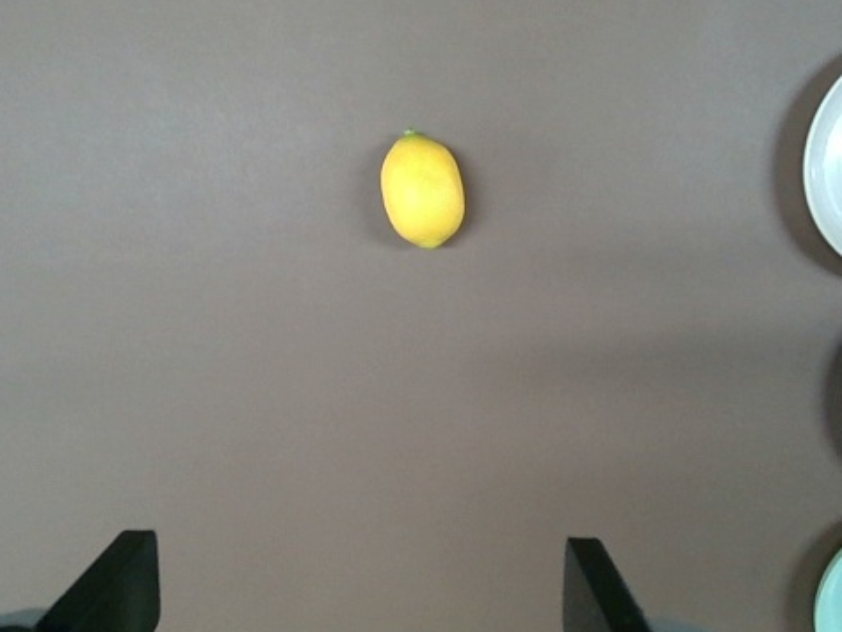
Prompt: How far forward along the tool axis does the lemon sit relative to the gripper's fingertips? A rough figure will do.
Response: 37 cm

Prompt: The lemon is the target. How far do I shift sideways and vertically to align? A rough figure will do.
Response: 2 cm to the right, 12 cm up

